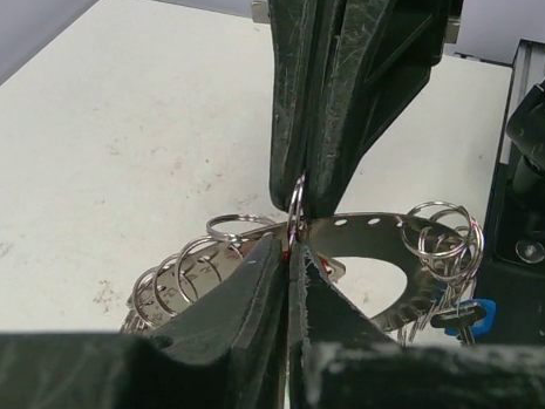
The camera is separated from point (129, 169) by 0.643 metres.
From the viewpoint, point (213, 38) is farther than point (283, 196) by approximately 0.661 metres.
Of point (274, 305) and point (250, 156), the camera is farther from point (250, 156).
